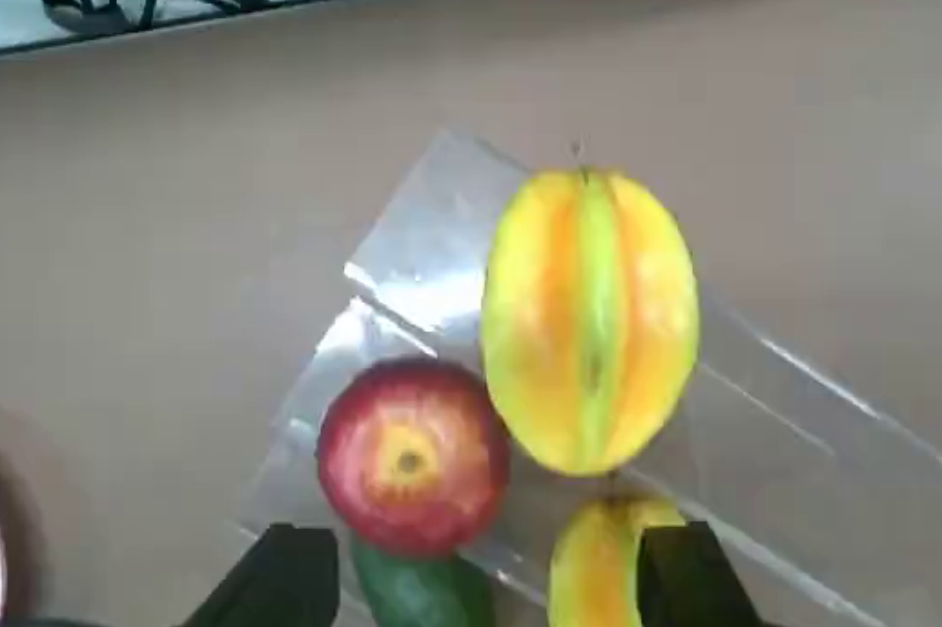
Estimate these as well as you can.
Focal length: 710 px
[request] How wide is the red apple near x=412, y=445, for grasping purposes in metres?
[reply] 0.073 metres
[request] Which of the dark green round fruit near x=432, y=606 and the red apple near x=412, y=445 is at the greater distance from the camera?
[reply] the dark green round fruit
